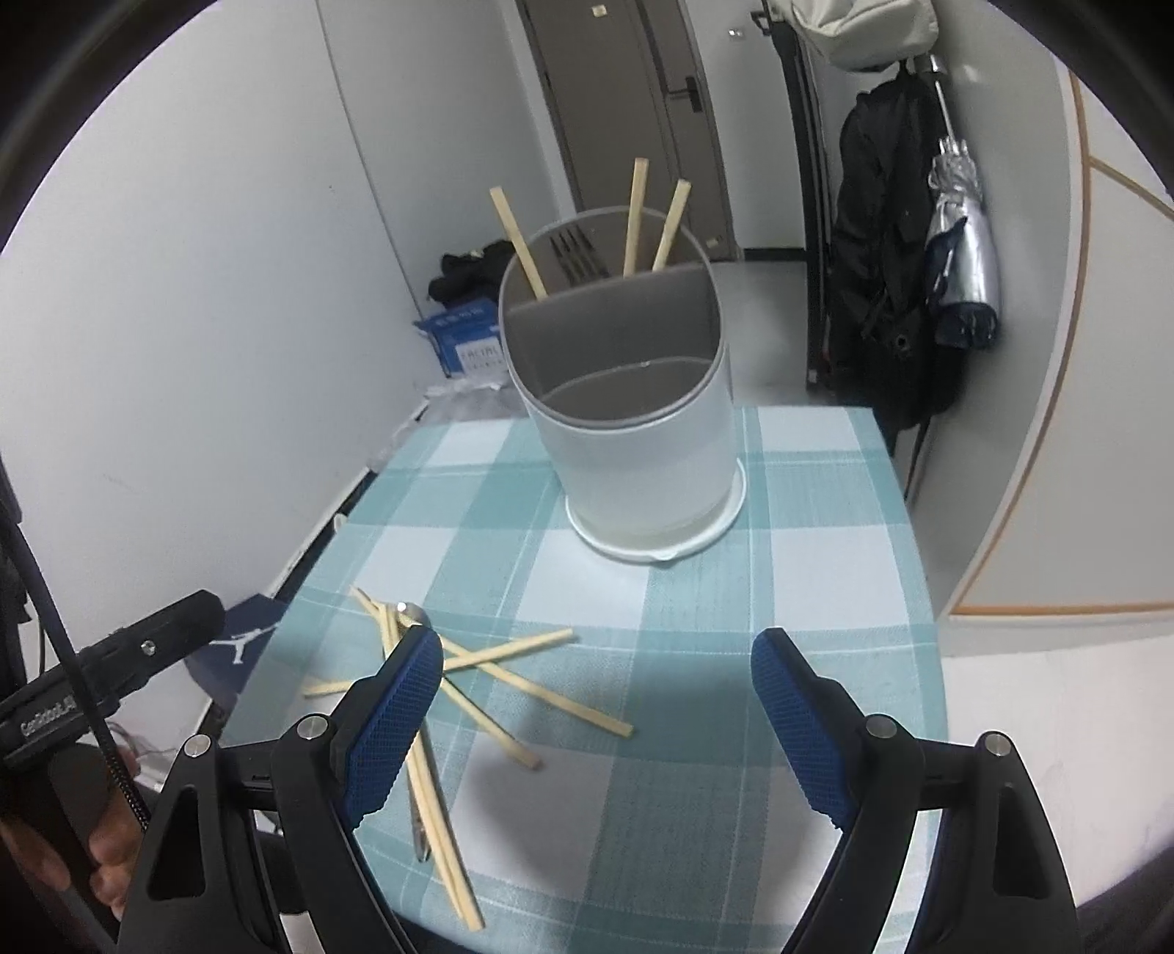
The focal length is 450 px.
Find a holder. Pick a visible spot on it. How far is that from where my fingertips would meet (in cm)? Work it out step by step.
Where the fingertips would meet: at (604, 634), depth: about 12.9 cm
Holder: at (631, 448), depth: about 19.8 cm
Forward = object depth - fingertip depth = 19.8 - 12.9 = 6.9 cm
Right of the fingertips: about 1.2 cm
Down from the fingertips: about -6.3 cm
Straight-line distance = sqrt(forward^2 + right^2 + down^2) = sqrt(6.9^2 + 1.2^2 + (-6.3)^2) = 9.4 cm
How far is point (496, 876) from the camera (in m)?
0.149
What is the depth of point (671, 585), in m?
0.247
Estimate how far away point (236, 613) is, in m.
0.691
